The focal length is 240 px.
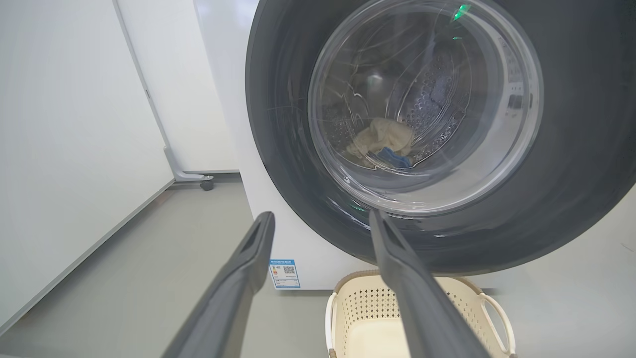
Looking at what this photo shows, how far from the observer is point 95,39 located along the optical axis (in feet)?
2.305

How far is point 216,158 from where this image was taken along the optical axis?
1.054 meters

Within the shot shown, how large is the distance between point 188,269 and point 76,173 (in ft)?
1.532

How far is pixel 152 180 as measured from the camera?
0.968m

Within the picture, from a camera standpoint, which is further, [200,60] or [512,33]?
[200,60]

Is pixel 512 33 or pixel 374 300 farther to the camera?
pixel 374 300

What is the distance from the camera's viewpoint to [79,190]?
2.285 ft

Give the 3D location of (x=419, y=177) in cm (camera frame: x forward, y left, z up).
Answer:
(46.1, -19.3, 2.5)

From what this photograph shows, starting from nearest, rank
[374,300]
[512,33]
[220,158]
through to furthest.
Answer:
[512,33]
[374,300]
[220,158]

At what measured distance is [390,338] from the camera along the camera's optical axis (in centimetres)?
51.0

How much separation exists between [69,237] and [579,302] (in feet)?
4.695

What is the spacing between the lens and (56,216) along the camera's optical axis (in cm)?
63.2

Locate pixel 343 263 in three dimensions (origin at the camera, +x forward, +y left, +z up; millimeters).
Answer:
(553, -56, -167)

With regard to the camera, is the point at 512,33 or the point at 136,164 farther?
the point at 136,164

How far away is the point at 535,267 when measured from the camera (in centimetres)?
71.3

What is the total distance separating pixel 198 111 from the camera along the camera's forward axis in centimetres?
95.0

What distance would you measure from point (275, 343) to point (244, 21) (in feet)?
1.884

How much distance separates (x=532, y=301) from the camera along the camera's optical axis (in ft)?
2.013

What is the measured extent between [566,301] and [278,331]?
76.0 cm

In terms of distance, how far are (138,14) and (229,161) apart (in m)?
0.597

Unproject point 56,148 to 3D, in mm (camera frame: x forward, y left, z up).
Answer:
(625, 723, 115)

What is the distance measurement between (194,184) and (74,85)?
0.503 metres

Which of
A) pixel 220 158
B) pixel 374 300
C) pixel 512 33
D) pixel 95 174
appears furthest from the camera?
pixel 220 158
